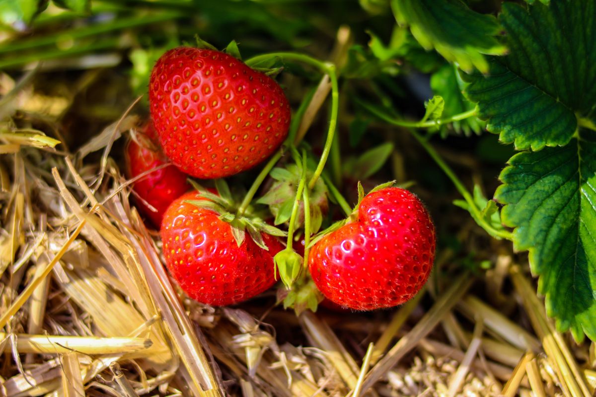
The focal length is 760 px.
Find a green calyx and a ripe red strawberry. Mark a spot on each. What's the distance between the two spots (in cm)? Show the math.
Green calyx: at (232, 216), depth: about 18.8 cm
Ripe red strawberry: at (215, 112), depth: about 18.5 cm
Difference across the image: about 2.6 cm
Depth difference = 18.8 - 18.5 = 0.3 cm
Distance = sqrt(difference across the image^2 + depth difference^2) = sqrt(2.6^2 + 0.3^2) = 2.6 cm
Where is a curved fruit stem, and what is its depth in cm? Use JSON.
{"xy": [331, 125], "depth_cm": 19.1}
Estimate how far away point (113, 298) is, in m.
0.201
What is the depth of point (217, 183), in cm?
20.1
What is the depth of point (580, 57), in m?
0.201
